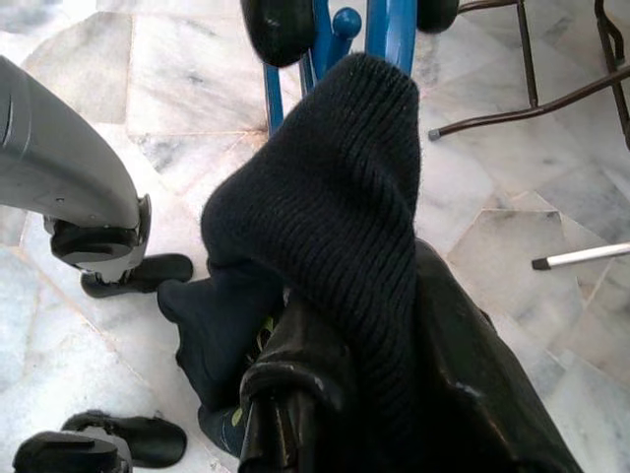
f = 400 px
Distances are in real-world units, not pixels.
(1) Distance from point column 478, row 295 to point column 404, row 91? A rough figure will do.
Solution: 0.88 meters.
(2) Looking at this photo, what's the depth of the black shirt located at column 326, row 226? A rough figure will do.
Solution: 0.06 meters.
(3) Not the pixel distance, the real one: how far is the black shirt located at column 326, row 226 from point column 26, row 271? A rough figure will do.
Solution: 0.84 meters.
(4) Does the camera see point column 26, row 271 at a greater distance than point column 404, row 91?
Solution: Yes.
